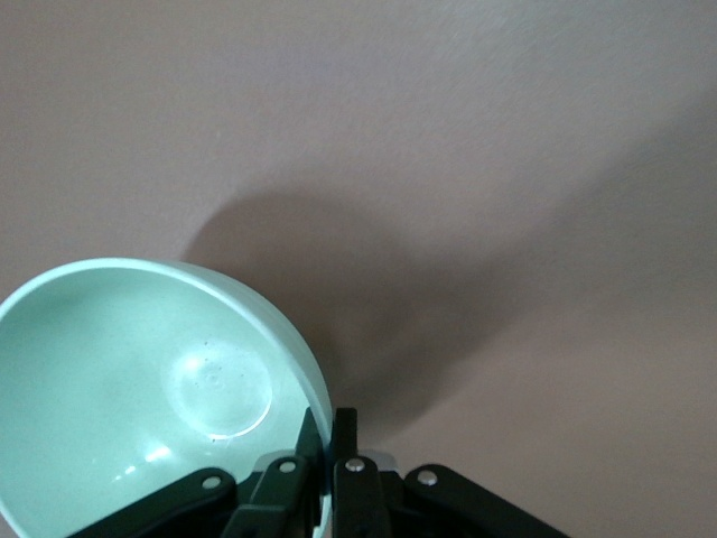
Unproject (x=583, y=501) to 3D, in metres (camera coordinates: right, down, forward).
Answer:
(0.107, 0.111, 0.207)

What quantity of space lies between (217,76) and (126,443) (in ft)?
0.52

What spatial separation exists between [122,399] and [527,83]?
204 mm

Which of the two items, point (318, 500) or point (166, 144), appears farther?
point (166, 144)

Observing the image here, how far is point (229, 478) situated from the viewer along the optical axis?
111 millimetres

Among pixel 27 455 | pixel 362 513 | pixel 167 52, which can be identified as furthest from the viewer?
pixel 167 52

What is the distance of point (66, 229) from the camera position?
8.28 inches

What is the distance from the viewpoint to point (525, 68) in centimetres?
16.2

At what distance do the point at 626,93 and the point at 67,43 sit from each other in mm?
230

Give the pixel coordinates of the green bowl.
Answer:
(134,381)

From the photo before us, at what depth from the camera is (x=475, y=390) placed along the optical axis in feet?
0.66

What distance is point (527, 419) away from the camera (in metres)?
0.20

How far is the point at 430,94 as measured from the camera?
17.0 centimetres

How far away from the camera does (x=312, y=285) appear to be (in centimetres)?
19.9

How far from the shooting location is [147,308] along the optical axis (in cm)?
16.8

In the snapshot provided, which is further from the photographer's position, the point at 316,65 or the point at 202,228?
the point at 202,228

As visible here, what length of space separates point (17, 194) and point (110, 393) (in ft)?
0.38

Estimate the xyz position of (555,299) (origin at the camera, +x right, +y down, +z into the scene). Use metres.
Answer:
(0.083, 0.012, 0.184)
